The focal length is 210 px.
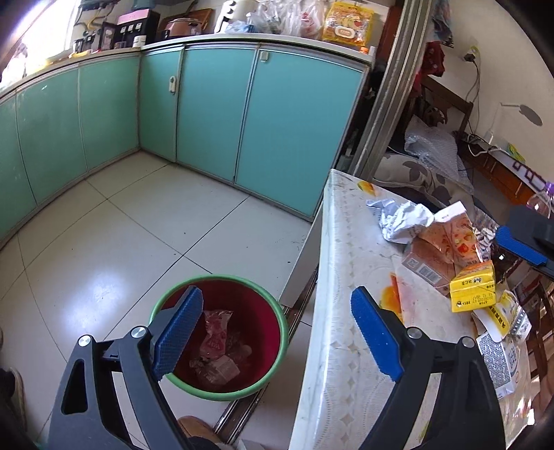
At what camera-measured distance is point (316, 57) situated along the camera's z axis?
1.790ft

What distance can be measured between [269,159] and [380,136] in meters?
0.519

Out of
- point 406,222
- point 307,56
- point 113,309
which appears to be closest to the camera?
point 406,222

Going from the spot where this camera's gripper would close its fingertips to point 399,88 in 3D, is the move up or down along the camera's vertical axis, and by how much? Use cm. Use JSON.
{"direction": "up", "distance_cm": 37.5}

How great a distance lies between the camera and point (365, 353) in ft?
0.468

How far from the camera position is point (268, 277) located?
0.728m

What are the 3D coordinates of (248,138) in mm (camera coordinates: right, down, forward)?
(-125, -407, 845)

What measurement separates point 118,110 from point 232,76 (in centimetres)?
79.2

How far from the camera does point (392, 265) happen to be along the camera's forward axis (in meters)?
0.228

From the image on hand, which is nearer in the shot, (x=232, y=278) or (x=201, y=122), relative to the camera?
(x=232, y=278)

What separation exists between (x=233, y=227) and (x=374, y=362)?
0.782m

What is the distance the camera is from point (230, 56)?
0.639 metres

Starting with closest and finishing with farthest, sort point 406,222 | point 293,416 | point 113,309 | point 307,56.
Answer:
point 406,222 < point 293,416 < point 113,309 < point 307,56

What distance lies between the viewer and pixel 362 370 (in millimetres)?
131

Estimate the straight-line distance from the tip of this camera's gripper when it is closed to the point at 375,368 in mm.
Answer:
109

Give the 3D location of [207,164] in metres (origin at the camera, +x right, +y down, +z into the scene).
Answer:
(-0.359, -0.352, 1.018)

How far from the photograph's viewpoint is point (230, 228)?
0.851 metres

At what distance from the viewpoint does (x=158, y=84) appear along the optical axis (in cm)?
81.6

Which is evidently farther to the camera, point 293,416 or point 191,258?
point 191,258

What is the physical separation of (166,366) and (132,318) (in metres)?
0.613

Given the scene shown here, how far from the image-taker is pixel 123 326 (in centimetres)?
45.8

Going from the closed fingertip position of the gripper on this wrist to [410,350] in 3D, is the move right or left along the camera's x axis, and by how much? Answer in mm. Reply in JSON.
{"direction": "right", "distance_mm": 50}

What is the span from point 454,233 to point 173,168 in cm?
126.8

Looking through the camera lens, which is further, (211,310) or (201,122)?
(201,122)

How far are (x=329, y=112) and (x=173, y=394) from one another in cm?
99.3

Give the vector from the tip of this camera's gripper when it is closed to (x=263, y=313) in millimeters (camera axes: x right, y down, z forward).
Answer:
(-28, 129, 280)

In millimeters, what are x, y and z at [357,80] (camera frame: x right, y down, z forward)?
(269, -513, 545)
